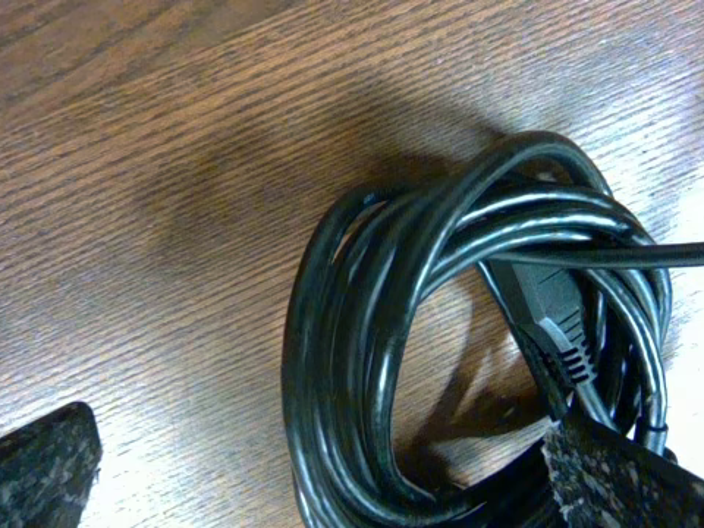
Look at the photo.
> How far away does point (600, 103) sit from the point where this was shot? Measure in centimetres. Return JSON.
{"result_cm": 13.2}
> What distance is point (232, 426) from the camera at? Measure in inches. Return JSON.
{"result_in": 5.5}
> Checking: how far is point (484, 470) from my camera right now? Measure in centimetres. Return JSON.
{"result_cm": 16.3}
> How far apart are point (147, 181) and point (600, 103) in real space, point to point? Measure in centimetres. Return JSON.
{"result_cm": 12.2}
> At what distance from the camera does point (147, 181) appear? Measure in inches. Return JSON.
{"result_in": 4.5}
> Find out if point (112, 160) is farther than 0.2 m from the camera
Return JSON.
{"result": false}
